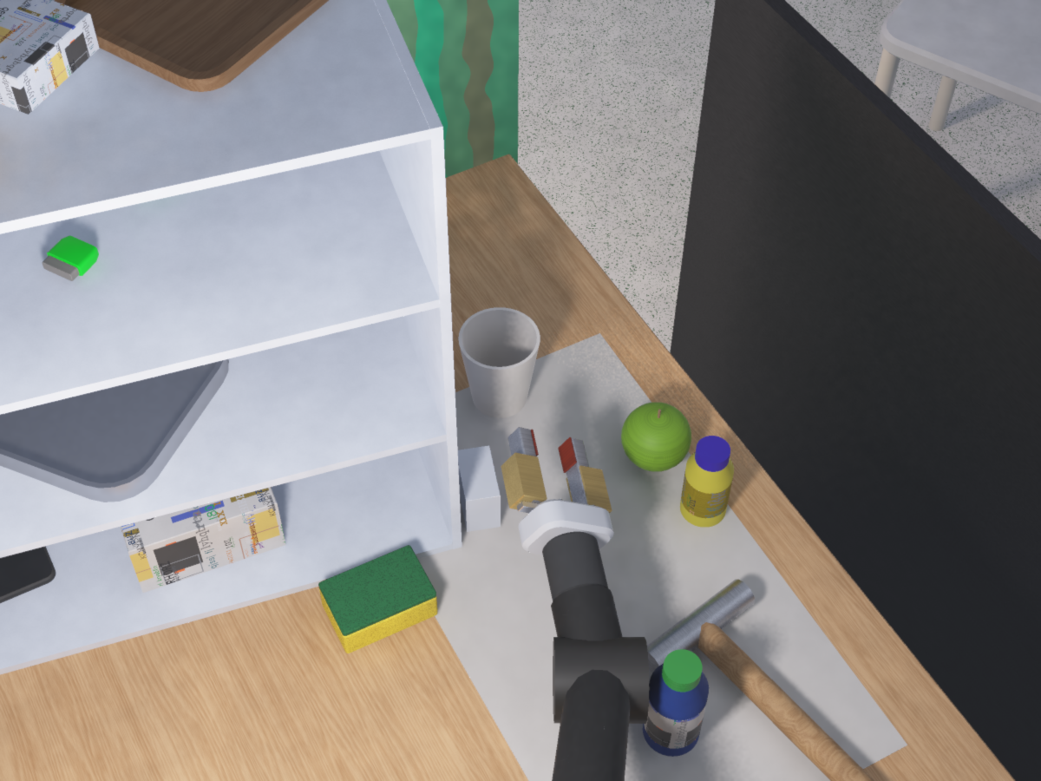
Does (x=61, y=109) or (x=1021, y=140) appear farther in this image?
(x=1021, y=140)

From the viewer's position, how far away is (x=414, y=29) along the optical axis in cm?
149.1

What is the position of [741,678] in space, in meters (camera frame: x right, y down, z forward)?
(0.184, 0.239, 1.262)

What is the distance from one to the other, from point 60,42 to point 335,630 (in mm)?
557

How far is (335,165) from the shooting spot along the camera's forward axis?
3.904 feet

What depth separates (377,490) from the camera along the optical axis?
1.393m

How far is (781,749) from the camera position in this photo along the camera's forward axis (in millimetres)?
1245

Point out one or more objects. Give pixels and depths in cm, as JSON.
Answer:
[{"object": "hammer", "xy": [753, 678], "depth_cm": 125.7}, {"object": "cup", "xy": [499, 348], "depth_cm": 146.1}]

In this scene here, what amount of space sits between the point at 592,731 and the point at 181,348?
0.402 metres

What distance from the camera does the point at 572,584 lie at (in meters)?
1.214

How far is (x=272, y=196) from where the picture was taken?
45.98 inches

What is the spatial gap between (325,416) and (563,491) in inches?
10.53

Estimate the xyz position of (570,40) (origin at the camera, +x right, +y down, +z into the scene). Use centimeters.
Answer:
(9.7, -68.2, 295.2)

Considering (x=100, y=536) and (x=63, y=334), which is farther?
(x=100, y=536)

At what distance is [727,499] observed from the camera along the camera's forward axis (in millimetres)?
1362

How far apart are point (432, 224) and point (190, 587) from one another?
1.506 feet

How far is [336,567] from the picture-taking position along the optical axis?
134.1cm

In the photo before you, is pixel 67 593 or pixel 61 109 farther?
pixel 67 593
